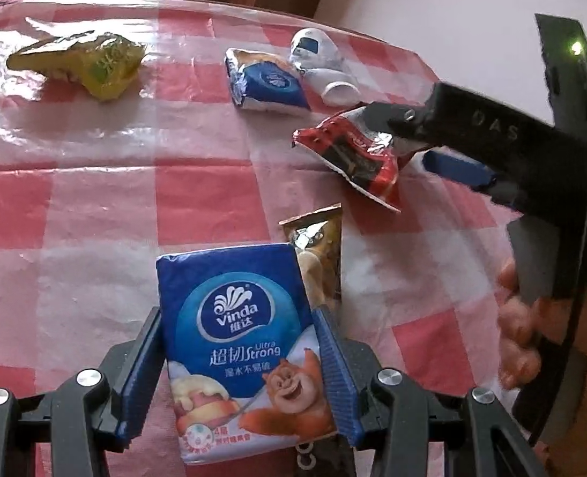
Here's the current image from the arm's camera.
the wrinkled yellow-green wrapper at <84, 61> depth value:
16cm
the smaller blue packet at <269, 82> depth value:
22cm
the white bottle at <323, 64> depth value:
26cm
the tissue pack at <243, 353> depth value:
10cm
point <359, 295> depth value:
17cm
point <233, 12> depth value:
30cm
